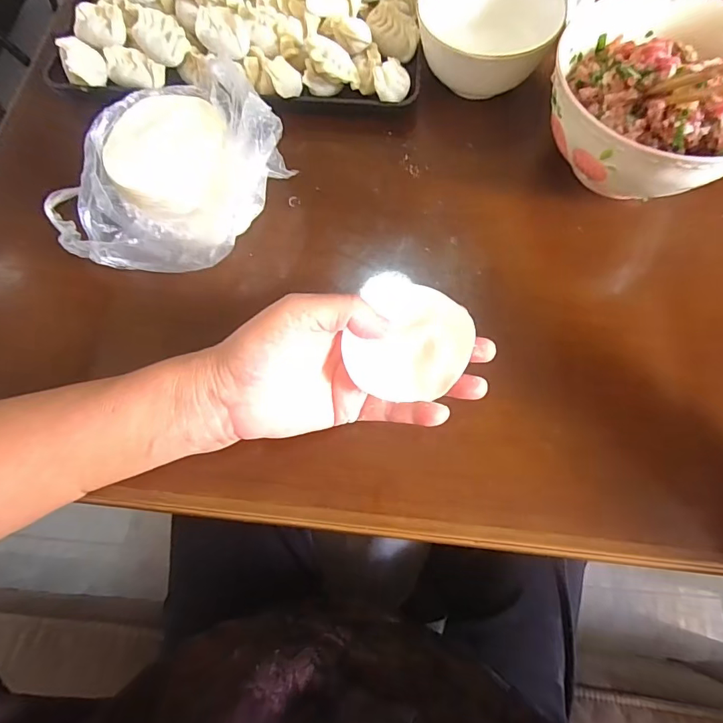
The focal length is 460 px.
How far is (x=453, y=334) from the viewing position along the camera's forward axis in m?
0.269

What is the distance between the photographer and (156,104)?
309mm

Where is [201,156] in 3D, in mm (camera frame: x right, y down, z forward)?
(-108, -138, 307)

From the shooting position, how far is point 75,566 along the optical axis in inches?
34.66

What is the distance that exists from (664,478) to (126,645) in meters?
0.639

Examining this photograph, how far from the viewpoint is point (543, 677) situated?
45.5cm

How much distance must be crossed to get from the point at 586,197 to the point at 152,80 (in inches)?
14.79

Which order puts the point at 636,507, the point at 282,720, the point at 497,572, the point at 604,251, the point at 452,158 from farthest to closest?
the point at 497,572 → the point at 452,158 → the point at 604,251 → the point at 636,507 → the point at 282,720

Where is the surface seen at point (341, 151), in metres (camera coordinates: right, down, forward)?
(-0.020, -0.209, 0.452)

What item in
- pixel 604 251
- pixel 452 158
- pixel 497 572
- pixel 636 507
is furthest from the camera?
pixel 497 572

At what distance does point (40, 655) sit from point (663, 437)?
0.694m

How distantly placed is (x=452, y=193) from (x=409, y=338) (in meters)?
0.154

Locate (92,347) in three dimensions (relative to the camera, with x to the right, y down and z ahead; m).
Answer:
(-0.265, -0.014, 0.448)

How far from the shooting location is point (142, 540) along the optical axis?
0.933 meters

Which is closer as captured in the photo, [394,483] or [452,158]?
[394,483]

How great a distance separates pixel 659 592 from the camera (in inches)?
34.34

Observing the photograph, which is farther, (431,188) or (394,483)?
(431,188)

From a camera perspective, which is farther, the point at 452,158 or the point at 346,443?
the point at 452,158

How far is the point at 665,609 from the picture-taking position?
859 mm

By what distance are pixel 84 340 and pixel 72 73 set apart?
0.231 meters

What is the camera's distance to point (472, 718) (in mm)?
279

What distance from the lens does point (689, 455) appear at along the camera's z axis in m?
0.287

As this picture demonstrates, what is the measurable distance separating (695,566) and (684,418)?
89 millimetres
